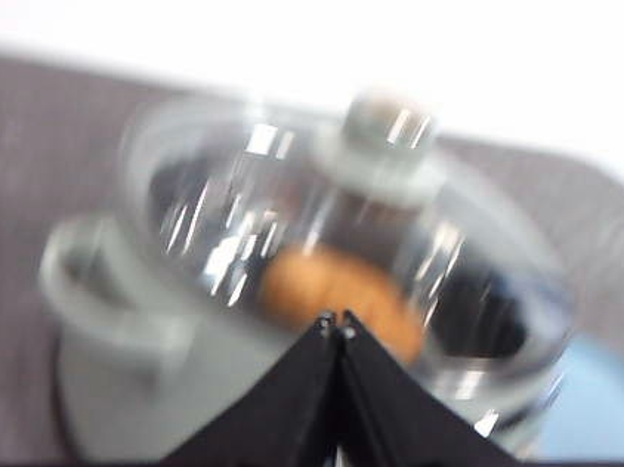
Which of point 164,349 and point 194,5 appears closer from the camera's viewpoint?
point 164,349

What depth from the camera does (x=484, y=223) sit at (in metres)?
0.415

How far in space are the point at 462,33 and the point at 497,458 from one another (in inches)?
37.73

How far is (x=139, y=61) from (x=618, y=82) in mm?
809

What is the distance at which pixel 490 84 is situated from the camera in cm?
103.5

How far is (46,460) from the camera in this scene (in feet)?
1.120

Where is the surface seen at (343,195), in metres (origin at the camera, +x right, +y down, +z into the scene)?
(0.017, -0.020, 0.354)

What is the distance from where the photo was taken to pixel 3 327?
40.5 cm

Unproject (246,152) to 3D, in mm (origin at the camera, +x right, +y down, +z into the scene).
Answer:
(-40, -49, 405)

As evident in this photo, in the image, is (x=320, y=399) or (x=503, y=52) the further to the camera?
(x=503, y=52)

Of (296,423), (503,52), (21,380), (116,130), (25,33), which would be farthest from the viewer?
(503,52)

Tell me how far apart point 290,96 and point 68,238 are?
0.654m

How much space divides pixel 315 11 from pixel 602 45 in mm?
516

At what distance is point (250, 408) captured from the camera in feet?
0.304

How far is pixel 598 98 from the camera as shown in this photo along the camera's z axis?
3.737ft

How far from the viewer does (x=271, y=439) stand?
0.085m

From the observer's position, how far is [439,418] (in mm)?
89

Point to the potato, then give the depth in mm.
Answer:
(334, 291), 354 mm
